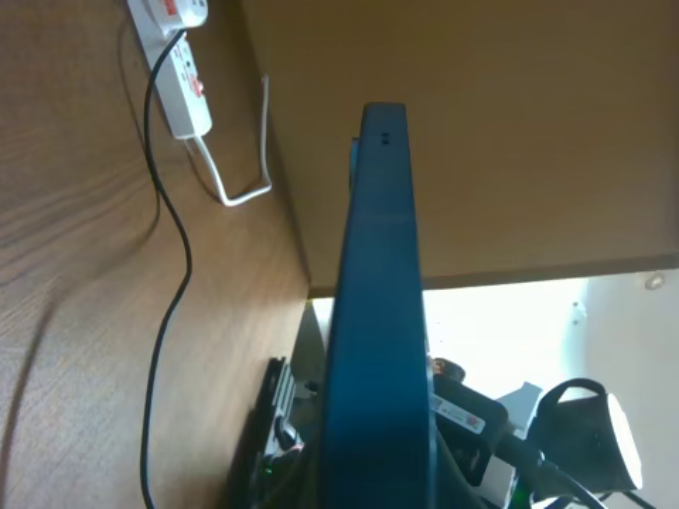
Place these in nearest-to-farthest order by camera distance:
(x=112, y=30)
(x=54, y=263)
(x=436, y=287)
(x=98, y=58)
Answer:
(x=54, y=263) < (x=98, y=58) < (x=112, y=30) < (x=436, y=287)

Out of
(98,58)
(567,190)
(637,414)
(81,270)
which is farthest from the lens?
(637,414)

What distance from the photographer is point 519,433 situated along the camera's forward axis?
20.3cm

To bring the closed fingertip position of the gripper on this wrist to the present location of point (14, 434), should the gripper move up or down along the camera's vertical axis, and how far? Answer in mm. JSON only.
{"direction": "down", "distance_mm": 65}

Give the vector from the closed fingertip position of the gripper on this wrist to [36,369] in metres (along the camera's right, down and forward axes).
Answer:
(-0.185, 0.034, 0.191)

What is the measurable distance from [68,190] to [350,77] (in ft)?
1.892

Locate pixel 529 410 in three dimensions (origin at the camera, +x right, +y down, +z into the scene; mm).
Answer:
(89, 73, 206)

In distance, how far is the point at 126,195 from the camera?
396 mm

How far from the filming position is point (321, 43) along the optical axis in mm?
788

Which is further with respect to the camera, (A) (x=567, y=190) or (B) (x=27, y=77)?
(A) (x=567, y=190)

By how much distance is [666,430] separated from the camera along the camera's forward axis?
287.6 cm

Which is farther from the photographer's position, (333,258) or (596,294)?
(596,294)

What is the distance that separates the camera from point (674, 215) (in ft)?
2.690

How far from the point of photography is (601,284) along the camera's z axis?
101.36 inches

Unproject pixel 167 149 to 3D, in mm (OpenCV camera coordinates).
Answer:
(-169, -105, 475)

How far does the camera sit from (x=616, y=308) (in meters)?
2.613

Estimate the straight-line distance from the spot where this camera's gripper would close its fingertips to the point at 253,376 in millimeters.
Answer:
544

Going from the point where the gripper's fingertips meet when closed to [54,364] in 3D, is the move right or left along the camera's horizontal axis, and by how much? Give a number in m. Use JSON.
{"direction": "left", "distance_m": 0.183}

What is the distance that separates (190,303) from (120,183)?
13.9 cm

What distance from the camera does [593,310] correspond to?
8.658ft

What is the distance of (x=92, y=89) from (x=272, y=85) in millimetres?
494

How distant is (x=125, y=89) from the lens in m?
0.417

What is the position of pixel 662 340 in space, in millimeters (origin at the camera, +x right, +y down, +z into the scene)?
(2003, 531, 2639)

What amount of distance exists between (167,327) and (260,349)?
9.17 inches

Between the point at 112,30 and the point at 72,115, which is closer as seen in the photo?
the point at 72,115

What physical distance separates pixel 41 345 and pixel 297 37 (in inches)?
26.15
